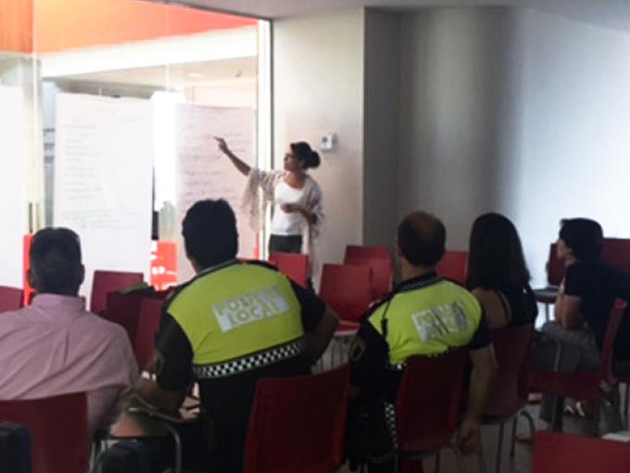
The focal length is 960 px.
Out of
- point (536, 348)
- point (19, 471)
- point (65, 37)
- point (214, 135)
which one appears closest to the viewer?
point (19, 471)

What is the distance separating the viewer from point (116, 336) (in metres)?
3.16

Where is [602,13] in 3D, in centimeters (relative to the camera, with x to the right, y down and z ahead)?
(263, -205, 922)

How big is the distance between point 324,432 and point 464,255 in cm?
431

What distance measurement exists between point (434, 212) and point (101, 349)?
19.4 ft

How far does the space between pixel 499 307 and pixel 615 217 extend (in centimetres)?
674

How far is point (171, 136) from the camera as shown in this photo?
8.07 metres

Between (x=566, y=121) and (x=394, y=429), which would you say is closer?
(x=394, y=429)

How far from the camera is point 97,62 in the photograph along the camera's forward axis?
737cm

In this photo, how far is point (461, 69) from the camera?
28.2 ft

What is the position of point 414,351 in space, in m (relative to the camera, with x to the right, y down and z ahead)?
(0.37, 0.43, 3.66)

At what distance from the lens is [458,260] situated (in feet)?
24.1

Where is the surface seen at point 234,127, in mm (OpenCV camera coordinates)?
(-730, -990, 8730)

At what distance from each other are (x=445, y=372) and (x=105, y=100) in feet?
15.2

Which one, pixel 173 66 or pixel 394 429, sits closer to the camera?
pixel 394 429

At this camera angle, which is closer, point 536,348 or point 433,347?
point 433,347

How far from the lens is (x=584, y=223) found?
5058 mm

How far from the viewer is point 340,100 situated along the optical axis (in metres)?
8.52

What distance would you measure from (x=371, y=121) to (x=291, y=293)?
17.6 ft

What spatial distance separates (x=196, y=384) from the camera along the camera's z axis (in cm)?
338

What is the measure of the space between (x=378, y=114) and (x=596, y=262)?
380cm

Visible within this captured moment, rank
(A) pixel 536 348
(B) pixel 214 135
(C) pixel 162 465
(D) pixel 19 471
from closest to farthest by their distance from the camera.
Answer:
1. (D) pixel 19 471
2. (C) pixel 162 465
3. (A) pixel 536 348
4. (B) pixel 214 135

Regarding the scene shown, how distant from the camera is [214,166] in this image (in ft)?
28.0
